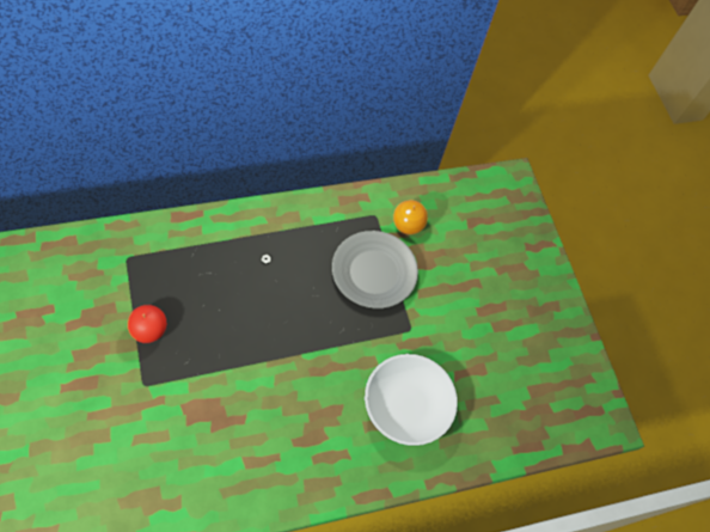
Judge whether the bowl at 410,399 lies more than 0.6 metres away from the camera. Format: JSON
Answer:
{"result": true}
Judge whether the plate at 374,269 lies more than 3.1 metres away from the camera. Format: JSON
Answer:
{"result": false}
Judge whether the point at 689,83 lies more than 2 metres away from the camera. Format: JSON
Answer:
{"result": true}
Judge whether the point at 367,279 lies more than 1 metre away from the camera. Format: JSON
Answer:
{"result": true}
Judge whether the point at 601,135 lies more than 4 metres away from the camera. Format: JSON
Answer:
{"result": false}
